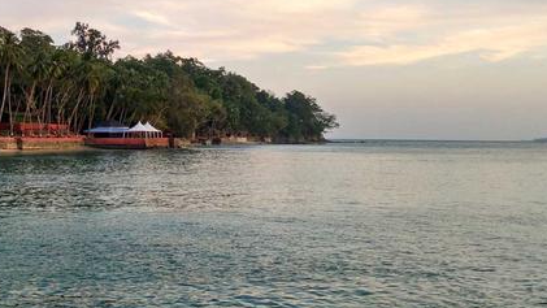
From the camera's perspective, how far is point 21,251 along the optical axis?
66.8 feet

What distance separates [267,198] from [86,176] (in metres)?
20.8

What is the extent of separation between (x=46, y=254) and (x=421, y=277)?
12.0 m

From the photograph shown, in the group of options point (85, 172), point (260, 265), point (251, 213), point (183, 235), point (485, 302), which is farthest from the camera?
point (85, 172)

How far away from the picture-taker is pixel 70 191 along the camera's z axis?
39893 millimetres

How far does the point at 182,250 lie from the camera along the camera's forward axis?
21494 mm

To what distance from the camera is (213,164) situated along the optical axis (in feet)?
255

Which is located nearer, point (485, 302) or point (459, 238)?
point (485, 302)

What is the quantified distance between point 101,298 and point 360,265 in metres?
8.31

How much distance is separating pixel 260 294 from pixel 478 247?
35.7ft

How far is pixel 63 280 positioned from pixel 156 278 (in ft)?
8.47

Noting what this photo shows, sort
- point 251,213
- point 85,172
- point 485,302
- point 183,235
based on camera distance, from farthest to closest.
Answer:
point 85,172, point 251,213, point 183,235, point 485,302

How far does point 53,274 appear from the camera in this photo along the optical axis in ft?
56.8

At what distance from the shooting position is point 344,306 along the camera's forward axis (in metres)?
15.1

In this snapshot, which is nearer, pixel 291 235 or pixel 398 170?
pixel 291 235

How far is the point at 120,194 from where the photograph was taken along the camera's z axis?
129ft

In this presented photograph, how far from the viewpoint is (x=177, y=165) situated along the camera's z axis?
7241 centimetres

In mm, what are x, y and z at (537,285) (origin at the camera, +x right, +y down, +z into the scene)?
(7313, 3637, 17971)

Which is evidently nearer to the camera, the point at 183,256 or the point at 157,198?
the point at 183,256

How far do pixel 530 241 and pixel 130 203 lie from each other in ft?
67.9

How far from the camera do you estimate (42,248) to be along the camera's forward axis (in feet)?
68.5

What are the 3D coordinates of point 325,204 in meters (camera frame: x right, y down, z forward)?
(2.99, 2.94, 36.29)

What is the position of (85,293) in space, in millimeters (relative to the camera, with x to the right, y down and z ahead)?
(-4838, 3571, 15556)
